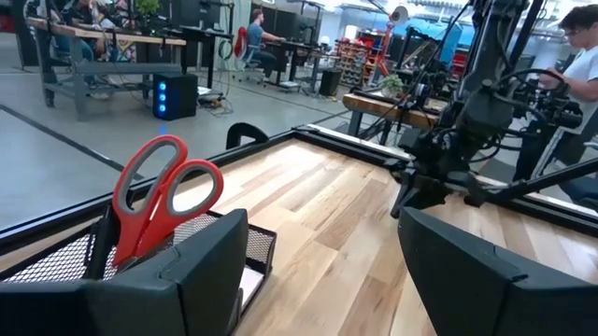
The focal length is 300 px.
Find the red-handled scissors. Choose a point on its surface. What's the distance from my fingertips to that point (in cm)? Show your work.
Where the fingertips would meet: at (329, 223), depth ≈ 11.0 cm
Red-handled scissors: at (146, 229), depth ≈ 22.1 cm
Forward = object depth - fingertip depth = 22.1 - 11.0 = 11.1 cm
Right of the fingertips ≈ -12.4 cm
Down from the fingertips ≈ 2.4 cm
Total distance = √(forward² + right² + down²) = √(11.1² + (-12.4)² + 2.4²) = 16.8 cm
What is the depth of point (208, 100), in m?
4.24
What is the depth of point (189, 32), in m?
3.73
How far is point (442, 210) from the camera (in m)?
0.58
